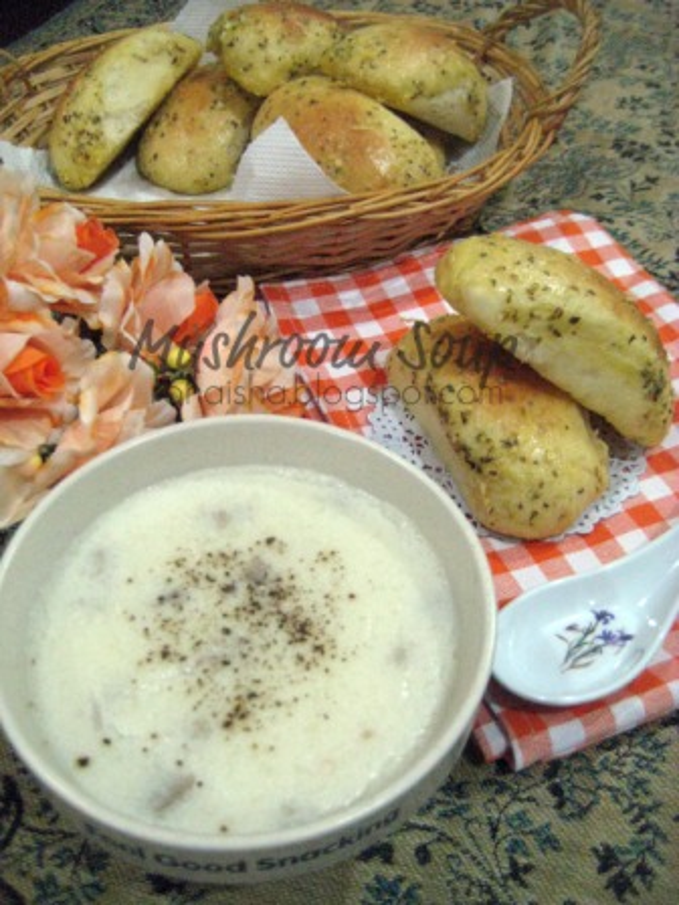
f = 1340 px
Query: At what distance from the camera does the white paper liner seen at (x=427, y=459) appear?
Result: 21.1 in.
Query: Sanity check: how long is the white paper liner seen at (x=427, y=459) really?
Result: 4.3 in.
